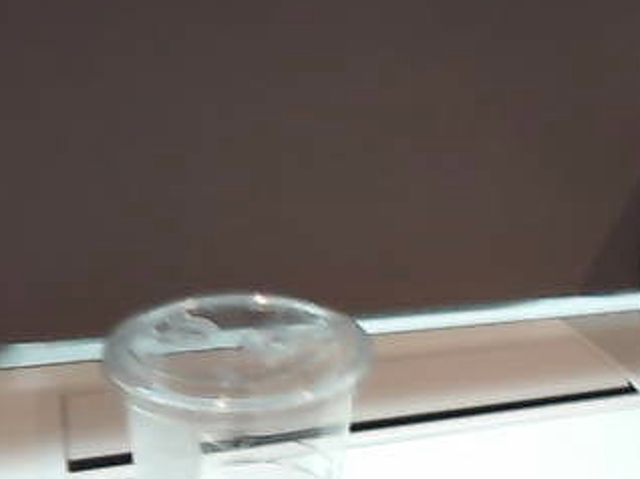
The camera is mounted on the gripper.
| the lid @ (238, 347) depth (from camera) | 33.7 centimetres |
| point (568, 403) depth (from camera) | 59.3 centimetres |
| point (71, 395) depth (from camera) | 59.7 centimetres |
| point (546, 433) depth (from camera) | 55.5 centimetres |
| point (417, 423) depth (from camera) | 56.7 centimetres |
